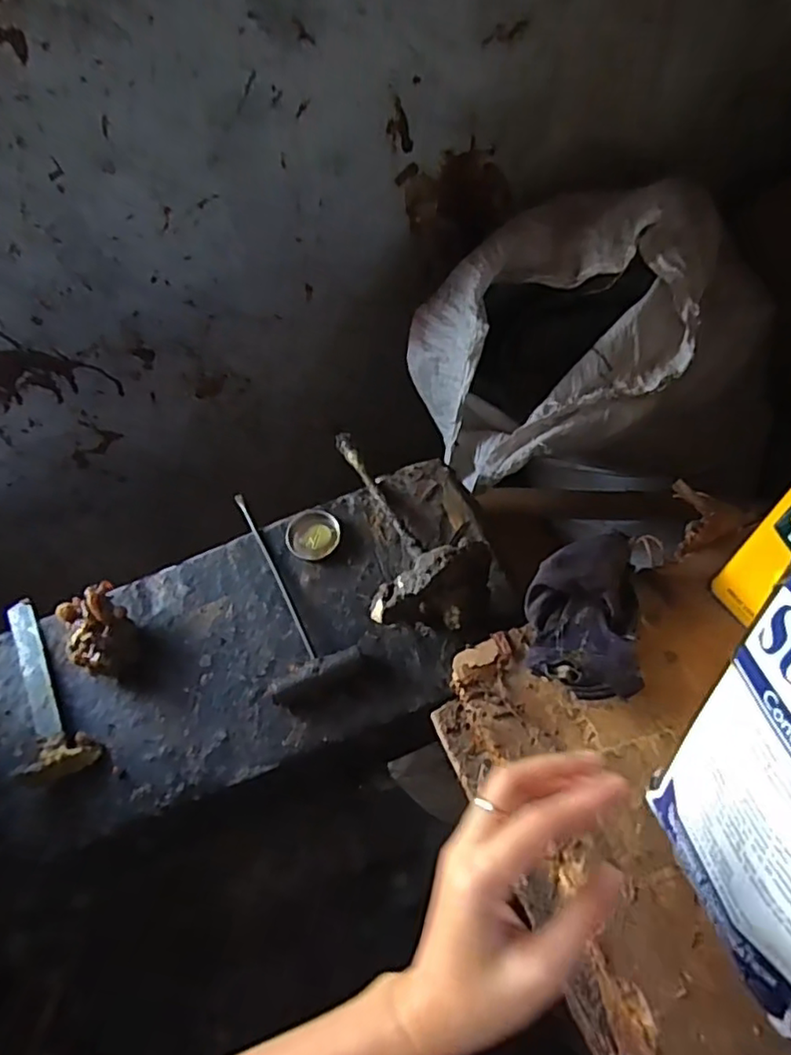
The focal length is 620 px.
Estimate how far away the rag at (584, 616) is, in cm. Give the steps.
Edges: (587, 537), (587, 700)
True size ≈ 13.2 cm
Apparent size = 700 − 537 = 163 px
Depth = focal length × true size ÷ apparent size = 620 × 13.2 ÷ 163 = 50.2 cm
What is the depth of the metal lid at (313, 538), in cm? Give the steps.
Edges: (285, 535), (341, 535)
True size ≈ 5.9 cm
Apparent size = 341 − 285 = 56 px
Depth = focal length × true size ÷ apparent size = 620 × 5.9 ÷ 56 = 65.3 cm
